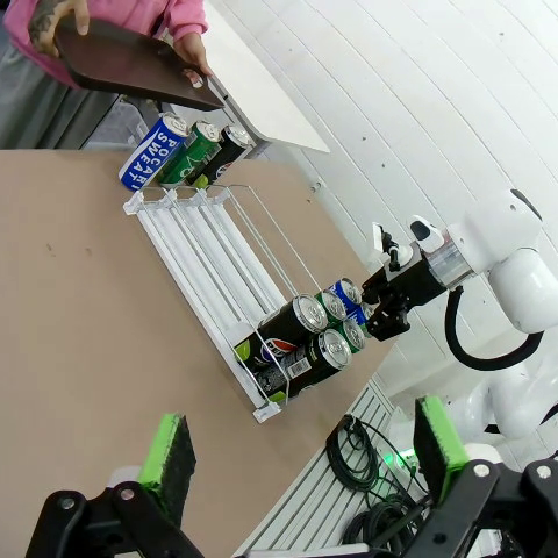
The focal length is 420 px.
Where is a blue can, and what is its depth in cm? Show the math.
Location: (345, 290)
Opposite edges: (336, 283), (358, 306)
Size in pixels = √((358 - 336)² + (306 - 283)²) = 32 px
Physical size ≈ 5.2 cm
Distance from the camera = focal length · physical size / size in pixels = 420 · 5.2 / 32 = 68.2 cm
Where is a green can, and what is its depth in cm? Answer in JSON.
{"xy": [204, 138], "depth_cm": 63.0}
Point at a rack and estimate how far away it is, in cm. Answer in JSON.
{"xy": [219, 258], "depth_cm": 69.1}
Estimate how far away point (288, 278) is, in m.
0.837
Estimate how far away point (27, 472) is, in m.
0.293
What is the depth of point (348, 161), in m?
2.158
